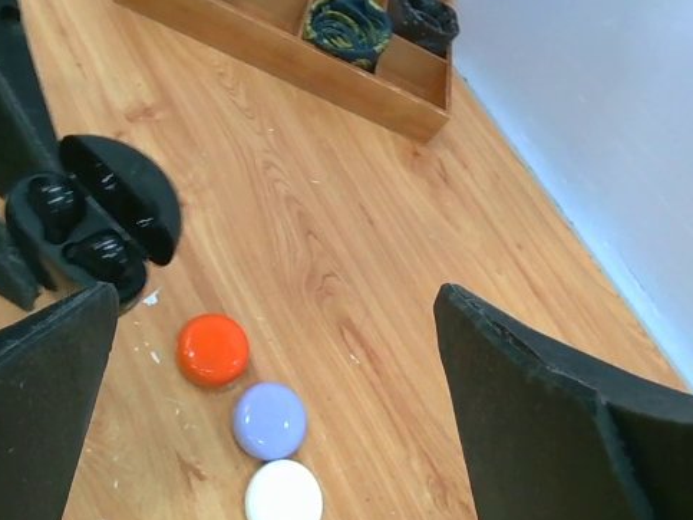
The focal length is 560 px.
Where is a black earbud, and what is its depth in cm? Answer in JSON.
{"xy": [55, 200], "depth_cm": 15.3}
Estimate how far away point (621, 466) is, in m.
0.066
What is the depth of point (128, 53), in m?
0.497
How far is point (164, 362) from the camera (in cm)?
36.9
